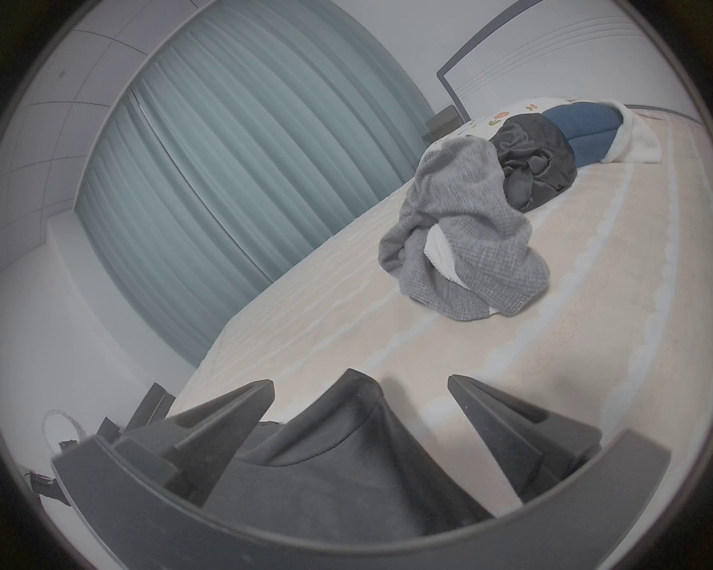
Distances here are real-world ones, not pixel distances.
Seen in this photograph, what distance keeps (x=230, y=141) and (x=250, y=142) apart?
0.155 meters

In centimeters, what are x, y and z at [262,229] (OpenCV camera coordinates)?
(-66.3, -39.8, 125.5)

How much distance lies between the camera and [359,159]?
1135 mm

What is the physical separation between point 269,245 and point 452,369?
4.641 feet

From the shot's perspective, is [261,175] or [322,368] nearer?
[322,368]

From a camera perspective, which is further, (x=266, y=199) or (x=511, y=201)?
(x=266, y=199)

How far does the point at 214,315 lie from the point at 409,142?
217.7cm

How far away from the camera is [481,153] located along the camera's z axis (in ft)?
0.483

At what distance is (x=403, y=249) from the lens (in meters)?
0.262

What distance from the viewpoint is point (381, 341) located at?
18.9cm

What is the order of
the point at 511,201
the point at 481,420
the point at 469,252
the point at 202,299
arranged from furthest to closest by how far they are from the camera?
the point at 202,299, the point at 511,201, the point at 469,252, the point at 481,420

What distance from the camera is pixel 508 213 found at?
4.47 inches

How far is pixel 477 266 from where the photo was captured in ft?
0.409

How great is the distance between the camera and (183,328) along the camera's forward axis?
1.599 m

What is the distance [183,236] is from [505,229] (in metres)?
1.930

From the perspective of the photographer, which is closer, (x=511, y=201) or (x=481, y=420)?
(x=481, y=420)

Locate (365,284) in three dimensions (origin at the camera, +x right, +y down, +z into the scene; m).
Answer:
(0.014, -0.002, 0.312)

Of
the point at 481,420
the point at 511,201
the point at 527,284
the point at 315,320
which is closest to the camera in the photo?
the point at 481,420

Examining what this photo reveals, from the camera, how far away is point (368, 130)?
107.6cm

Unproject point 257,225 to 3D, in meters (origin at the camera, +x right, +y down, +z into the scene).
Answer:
(-0.699, -0.429, 1.239)

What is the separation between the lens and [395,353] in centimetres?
16.7

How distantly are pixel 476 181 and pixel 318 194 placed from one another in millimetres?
1232

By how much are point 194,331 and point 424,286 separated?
2317mm
